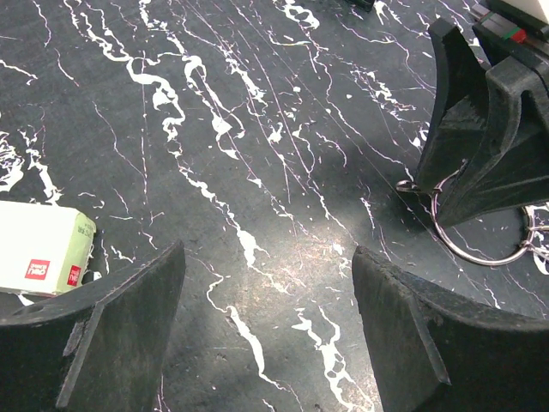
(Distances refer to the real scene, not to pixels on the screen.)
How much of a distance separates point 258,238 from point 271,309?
2.09 inches

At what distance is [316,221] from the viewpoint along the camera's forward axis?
0.866 ft

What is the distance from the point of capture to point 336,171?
281mm

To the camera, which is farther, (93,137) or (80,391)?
(93,137)

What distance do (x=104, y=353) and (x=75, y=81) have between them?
30.1 centimetres

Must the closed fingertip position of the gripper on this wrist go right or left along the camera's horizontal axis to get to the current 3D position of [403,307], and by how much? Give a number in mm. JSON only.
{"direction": "right", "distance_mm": 38}

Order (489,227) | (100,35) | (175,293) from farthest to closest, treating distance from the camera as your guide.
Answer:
(100,35), (489,227), (175,293)

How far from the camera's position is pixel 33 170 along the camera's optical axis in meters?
0.268

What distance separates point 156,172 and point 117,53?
13.7 centimetres

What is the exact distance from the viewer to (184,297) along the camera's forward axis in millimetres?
238

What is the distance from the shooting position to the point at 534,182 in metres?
0.203

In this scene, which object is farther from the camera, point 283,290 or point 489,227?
point 489,227

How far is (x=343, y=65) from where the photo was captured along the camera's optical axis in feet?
1.067

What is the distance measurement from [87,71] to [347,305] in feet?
0.999

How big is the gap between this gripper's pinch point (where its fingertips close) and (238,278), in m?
0.103

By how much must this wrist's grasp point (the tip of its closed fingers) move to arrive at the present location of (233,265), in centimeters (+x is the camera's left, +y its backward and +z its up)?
(2.4, -9.9, -2.3)

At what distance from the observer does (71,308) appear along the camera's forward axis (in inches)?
2.98

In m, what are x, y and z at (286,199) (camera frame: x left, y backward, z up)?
(-0.014, -0.270, 0.007)

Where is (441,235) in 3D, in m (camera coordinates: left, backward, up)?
(-0.136, -0.264, -0.022)

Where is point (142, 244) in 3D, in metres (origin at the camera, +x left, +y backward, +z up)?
(0.094, -0.250, -0.027)

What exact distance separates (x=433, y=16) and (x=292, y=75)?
0.178 m

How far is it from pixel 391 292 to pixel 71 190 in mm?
256

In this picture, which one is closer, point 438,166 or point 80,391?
point 80,391

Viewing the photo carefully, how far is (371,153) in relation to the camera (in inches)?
11.40

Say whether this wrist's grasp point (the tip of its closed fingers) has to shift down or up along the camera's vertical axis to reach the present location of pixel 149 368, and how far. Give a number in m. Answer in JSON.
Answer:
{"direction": "down", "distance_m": 0.033}

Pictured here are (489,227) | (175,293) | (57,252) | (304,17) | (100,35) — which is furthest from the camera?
(304,17)

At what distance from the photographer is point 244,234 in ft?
0.844
